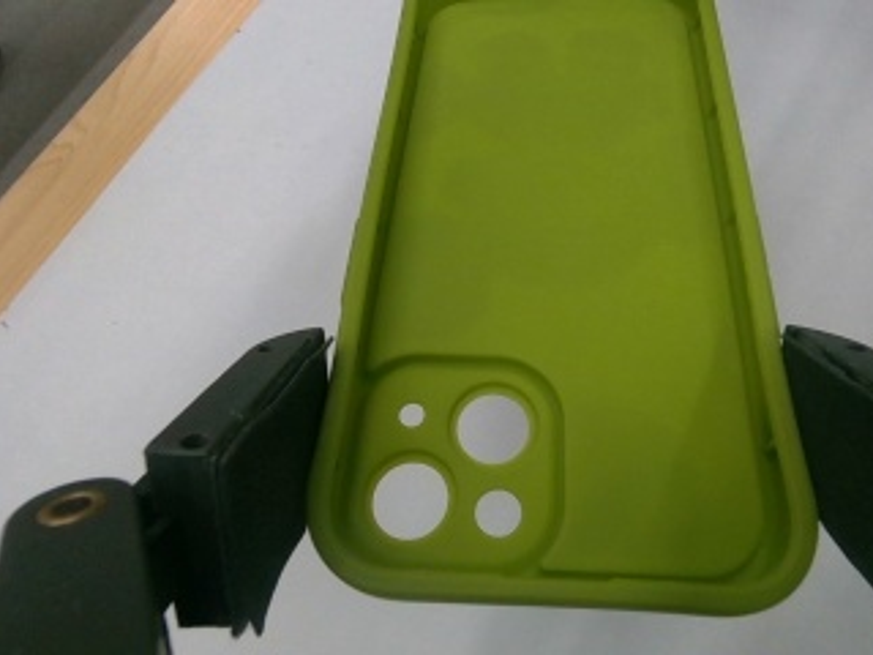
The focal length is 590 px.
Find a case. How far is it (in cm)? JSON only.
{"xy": [566, 274], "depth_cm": 10.1}
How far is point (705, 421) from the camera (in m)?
0.089
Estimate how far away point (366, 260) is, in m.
0.098
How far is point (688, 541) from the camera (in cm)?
8.1
